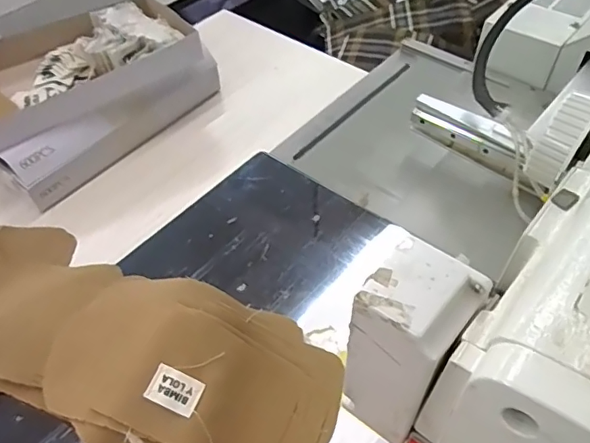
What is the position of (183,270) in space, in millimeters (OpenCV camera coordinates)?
(-115, 51, 531)

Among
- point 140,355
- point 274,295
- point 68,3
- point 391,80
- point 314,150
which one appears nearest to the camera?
point 140,355

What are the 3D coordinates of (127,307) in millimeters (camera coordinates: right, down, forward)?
(-146, 75, 446)

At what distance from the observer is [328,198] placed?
59.6 centimetres

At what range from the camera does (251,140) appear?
705 millimetres

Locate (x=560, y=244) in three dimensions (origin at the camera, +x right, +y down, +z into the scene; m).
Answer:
(0.122, 0.011, 0.242)

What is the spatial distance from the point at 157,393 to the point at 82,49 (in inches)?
19.14

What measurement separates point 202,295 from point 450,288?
0.272m

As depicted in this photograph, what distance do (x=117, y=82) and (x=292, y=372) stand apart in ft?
1.355

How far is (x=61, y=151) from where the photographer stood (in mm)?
606

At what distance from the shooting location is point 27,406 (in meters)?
0.437

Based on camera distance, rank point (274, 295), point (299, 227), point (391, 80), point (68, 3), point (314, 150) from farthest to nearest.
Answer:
point (68, 3)
point (391, 80)
point (314, 150)
point (299, 227)
point (274, 295)

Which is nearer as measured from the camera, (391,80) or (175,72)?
(175,72)

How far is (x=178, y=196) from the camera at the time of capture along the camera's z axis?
630 millimetres

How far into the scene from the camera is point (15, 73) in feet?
2.234

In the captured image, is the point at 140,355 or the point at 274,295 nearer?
the point at 140,355

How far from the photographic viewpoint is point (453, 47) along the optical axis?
0.893 m

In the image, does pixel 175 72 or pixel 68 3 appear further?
pixel 68 3

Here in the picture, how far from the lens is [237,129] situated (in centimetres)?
72.0

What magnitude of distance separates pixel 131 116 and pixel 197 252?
0.735 ft

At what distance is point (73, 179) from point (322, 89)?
36.0 cm

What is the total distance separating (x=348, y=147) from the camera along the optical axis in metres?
0.675

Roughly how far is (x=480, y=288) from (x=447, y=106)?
41.3 centimetres
